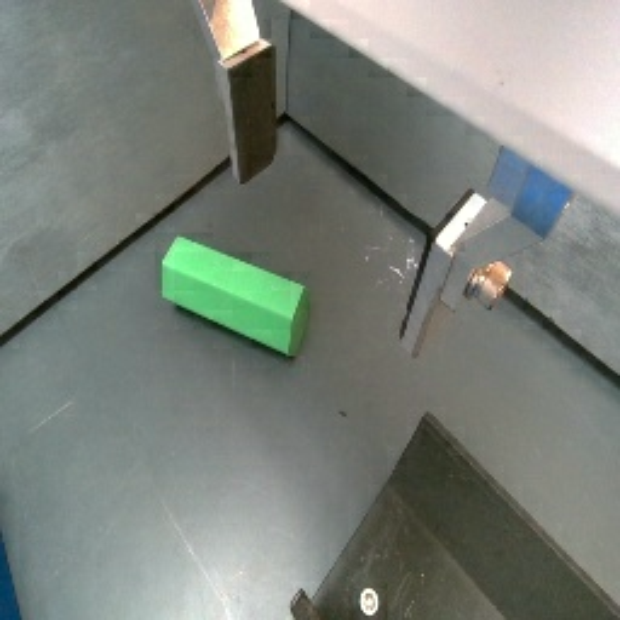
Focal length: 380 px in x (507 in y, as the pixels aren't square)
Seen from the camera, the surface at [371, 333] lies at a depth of 278 millimetres.
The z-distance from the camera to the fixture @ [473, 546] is 199 millimetres.
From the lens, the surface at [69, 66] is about 285 millimetres away.
